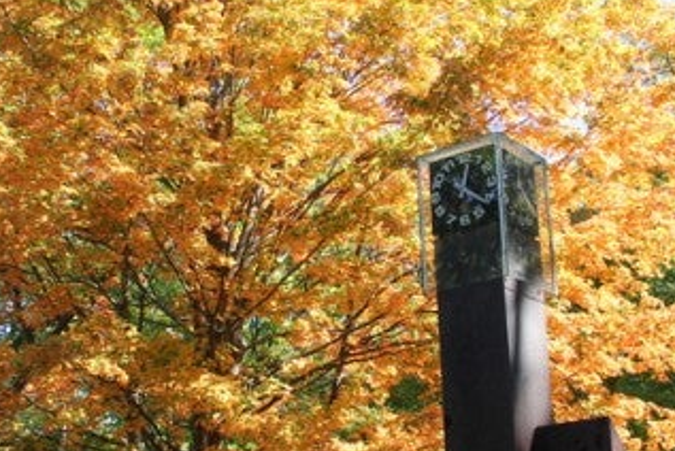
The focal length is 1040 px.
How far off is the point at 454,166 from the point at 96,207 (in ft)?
14.2

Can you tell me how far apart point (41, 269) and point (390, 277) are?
438 cm

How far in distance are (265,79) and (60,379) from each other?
13.6 ft

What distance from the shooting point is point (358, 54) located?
431 inches

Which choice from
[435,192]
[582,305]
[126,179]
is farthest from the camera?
[582,305]

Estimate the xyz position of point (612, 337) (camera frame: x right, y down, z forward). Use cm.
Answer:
(283, 116, 1077)

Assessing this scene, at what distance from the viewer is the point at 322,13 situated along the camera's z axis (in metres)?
9.94

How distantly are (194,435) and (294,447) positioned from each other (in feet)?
10.2

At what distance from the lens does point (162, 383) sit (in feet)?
32.5

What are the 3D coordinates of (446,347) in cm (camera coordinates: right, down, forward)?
(74, 83, 705)

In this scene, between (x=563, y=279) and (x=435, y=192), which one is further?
(x=563, y=279)

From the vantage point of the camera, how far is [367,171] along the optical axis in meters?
10.6

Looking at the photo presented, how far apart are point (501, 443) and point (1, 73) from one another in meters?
6.63

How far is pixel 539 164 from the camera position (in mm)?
7964

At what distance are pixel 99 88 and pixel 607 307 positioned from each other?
5.53 meters

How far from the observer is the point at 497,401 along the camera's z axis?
263 inches

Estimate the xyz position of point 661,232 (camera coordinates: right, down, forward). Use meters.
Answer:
(3.41, 0.08, 11.05)

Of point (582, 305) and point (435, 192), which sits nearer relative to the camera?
point (435, 192)

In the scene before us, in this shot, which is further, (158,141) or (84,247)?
(84,247)

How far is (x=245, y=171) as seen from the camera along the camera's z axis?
379 inches

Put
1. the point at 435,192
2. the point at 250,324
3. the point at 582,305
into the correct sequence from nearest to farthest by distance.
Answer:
1. the point at 435,192
2. the point at 582,305
3. the point at 250,324

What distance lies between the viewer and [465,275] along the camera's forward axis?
7.16 metres

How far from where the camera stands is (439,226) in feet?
24.7
